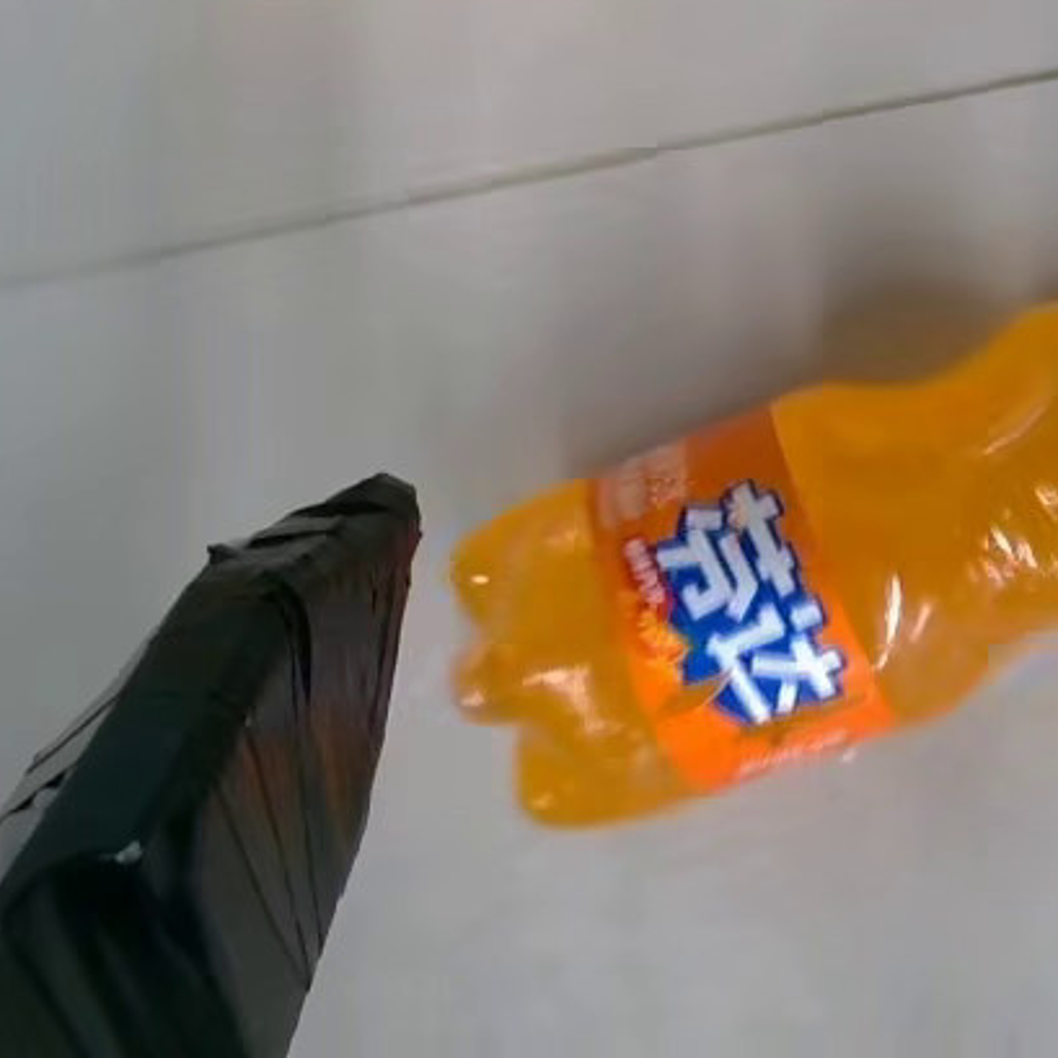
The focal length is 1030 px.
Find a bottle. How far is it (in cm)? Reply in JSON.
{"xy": [787, 585], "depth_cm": 15.1}
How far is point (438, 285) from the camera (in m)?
0.219
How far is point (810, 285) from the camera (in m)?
0.199
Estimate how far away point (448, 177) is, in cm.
22.1
